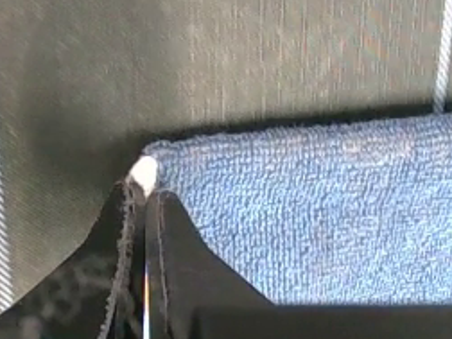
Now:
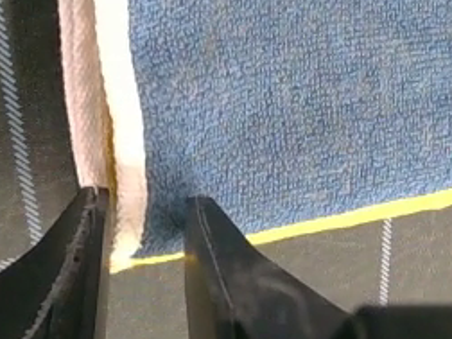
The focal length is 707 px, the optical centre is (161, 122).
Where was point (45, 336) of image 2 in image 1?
on the gripper
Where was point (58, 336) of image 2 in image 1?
on the gripper
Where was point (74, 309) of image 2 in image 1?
on the gripper
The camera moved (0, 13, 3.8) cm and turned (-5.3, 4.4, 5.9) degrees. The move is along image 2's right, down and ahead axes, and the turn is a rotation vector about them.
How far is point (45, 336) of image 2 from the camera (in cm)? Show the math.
Match in image 1: it moves with the camera, so can't triangulate
Estimated depth ≈ 7.4 cm
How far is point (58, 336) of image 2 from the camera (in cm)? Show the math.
Match in image 1: it moves with the camera, so can't triangulate
Estimated depth ≈ 7.5 cm
